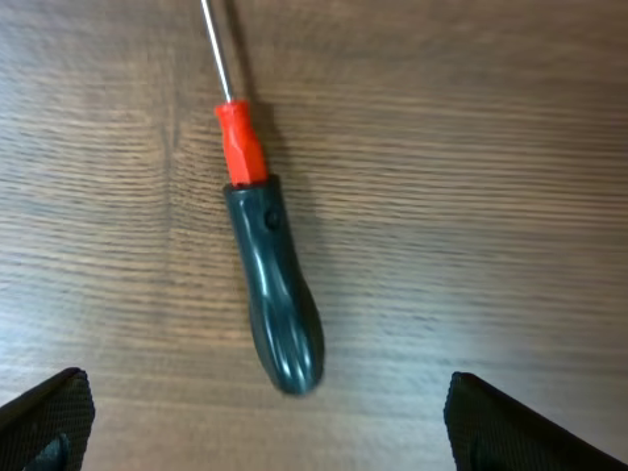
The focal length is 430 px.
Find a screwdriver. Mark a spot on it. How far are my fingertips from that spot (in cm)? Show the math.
Where the fingertips would meet: at (269, 392), depth ≈ 9.5 cm
Screwdriver: at (287, 330), depth ≈ 13.5 cm
Ahead = object depth − fingertip depth = 13.5 − 9.5 = 4.0 cm
Right of the fingertips ≈ 0.6 cm
Down from the fingertips ≈ -0.5 cm
Straight-line distance = √(ahead² + right² + down²) = √(4.0² + 0.6² + (-0.5)²) = 4.1 cm
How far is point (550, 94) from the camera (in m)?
0.13
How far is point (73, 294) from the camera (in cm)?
15.0
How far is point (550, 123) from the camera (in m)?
0.14
